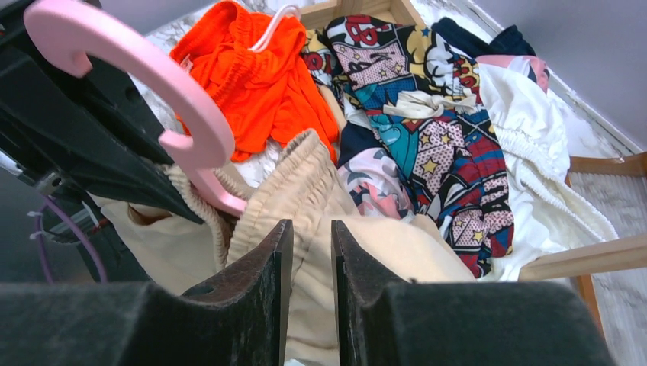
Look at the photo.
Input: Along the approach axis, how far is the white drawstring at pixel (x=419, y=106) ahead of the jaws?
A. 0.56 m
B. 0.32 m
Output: B
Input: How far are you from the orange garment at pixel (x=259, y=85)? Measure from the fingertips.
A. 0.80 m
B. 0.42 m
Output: B
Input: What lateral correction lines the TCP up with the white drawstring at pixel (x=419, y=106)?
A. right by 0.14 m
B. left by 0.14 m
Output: A
